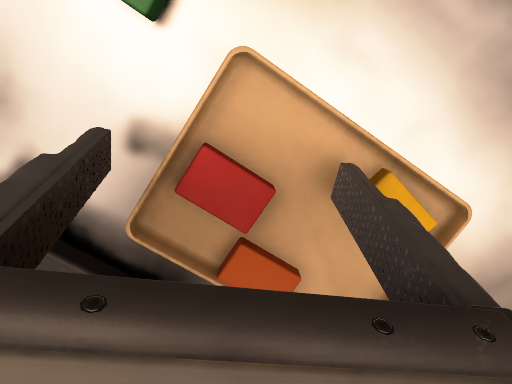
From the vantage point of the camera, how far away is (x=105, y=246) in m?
0.245

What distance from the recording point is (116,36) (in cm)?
20.9

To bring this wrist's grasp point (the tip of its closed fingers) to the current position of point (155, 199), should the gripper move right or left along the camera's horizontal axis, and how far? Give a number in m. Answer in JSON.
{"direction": "left", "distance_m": 0.047}

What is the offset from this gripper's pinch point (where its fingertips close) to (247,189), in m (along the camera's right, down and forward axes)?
(0.011, 0.014, 0.007)

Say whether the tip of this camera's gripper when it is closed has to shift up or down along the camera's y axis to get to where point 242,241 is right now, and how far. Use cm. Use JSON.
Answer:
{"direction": "down", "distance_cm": 4.7}

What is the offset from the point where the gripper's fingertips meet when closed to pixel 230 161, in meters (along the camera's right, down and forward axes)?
(0.001, -0.003, 0.003)

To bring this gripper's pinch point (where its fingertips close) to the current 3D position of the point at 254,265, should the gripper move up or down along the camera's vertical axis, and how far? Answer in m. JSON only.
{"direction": "down", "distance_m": 0.062}

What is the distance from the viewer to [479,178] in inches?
9.81

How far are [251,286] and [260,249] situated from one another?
0.024m

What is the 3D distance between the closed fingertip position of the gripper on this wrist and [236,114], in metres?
0.032

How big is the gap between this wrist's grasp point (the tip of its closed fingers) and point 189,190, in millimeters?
28

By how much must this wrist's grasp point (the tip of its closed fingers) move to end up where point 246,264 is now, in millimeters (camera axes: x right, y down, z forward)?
(10, 61, 21)

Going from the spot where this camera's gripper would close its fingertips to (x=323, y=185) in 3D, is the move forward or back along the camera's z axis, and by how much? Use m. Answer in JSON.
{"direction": "forward", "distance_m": 0.022}

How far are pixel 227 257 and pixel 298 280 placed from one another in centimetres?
4.8

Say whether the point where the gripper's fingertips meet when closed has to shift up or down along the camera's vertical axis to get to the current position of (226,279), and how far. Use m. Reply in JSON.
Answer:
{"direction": "down", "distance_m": 0.071}

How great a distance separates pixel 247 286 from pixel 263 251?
0.081 ft

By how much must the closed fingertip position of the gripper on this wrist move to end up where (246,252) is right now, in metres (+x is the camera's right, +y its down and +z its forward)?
(0.010, 0.053, 0.019)

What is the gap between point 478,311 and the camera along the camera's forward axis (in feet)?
0.284

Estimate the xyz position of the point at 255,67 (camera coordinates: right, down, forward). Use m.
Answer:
(0.000, -0.071, 0.206)

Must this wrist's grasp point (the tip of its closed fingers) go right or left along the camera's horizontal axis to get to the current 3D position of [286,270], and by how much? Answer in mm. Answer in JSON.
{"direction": "right", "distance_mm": 36}
